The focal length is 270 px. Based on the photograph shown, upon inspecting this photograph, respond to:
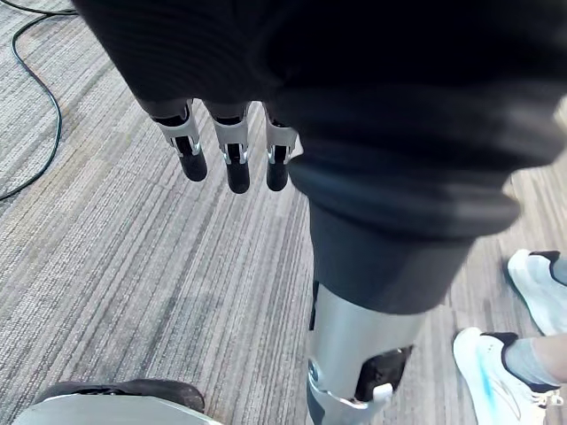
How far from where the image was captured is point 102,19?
60mm

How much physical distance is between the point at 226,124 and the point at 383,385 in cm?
13.0

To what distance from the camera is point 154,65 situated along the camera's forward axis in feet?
0.235

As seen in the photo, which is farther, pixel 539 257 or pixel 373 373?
pixel 539 257

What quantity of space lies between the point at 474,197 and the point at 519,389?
2.050ft

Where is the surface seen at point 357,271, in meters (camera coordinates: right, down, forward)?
(0.017, 0.013, 0.066)

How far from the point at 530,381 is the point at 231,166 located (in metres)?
0.628

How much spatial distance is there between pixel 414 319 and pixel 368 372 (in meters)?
0.024

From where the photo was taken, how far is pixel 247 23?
54mm

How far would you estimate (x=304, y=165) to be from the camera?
0.064 metres

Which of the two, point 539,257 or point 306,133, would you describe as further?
point 539,257

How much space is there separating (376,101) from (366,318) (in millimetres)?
53

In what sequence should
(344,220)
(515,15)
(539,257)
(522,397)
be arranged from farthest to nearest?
1. (539,257)
2. (522,397)
3. (344,220)
4. (515,15)

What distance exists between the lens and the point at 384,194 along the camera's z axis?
5.4 centimetres

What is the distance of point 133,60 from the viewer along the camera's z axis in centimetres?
7.1

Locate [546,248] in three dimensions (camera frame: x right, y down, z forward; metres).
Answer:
(0.670, 0.072, 0.700)

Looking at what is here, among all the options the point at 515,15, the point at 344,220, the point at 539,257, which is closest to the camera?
the point at 515,15

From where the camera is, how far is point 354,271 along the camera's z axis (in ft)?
0.219

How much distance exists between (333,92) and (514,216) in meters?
0.052

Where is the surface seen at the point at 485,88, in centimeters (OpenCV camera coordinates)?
(3.4, -2.3, 4.7)

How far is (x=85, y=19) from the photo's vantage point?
6.3cm

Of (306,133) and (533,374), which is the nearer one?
(306,133)

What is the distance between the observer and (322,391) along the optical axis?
9.4 cm
